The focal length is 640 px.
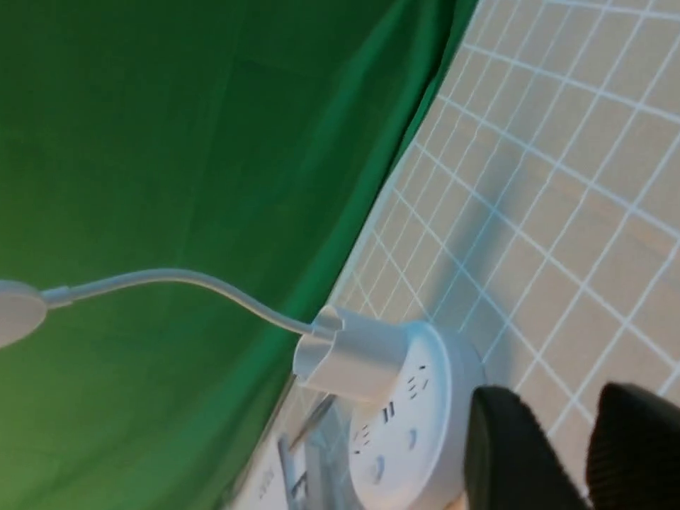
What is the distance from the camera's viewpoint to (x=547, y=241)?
15.91 inches

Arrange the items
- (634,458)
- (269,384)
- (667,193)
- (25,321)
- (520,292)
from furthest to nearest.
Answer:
(269,384)
(520,292)
(25,321)
(667,193)
(634,458)

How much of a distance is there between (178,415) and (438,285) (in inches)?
15.62

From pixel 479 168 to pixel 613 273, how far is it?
0.178 m

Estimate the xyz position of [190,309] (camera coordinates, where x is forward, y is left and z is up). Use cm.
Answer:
(69.8, 16.4, -6.0)

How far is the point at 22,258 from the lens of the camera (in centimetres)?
64.2

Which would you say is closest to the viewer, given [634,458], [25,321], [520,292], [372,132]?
[634,458]

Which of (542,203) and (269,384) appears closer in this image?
(542,203)

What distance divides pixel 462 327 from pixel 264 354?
32.3 cm

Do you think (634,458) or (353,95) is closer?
(634,458)

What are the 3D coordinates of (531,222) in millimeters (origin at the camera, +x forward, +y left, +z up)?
(425, -124, 21)

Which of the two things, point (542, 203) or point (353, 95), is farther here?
point (353, 95)

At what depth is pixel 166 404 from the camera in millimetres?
738

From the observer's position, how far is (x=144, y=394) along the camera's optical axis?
28.60 inches

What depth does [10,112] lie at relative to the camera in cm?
58.9

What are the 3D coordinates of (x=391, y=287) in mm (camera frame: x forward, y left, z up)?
(578, -46, -30)

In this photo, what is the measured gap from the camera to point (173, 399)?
0.737 metres

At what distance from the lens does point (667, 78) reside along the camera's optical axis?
358mm

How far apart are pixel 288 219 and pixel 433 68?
20.8 cm

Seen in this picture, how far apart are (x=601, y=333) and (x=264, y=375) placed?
455 millimetres

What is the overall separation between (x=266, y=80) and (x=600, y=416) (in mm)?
549

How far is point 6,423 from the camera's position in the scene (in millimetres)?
708

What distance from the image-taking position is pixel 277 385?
738mm
